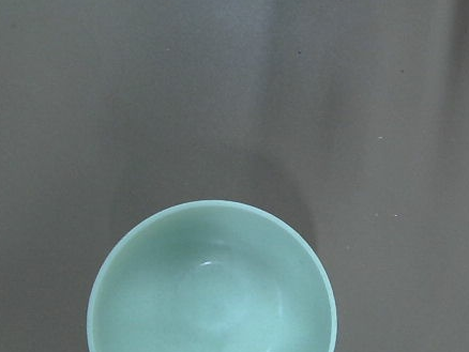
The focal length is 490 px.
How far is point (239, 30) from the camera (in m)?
0.323
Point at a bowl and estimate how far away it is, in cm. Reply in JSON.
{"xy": [212, 324], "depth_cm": 31.8}
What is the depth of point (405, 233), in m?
0.332
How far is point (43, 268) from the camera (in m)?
0.318
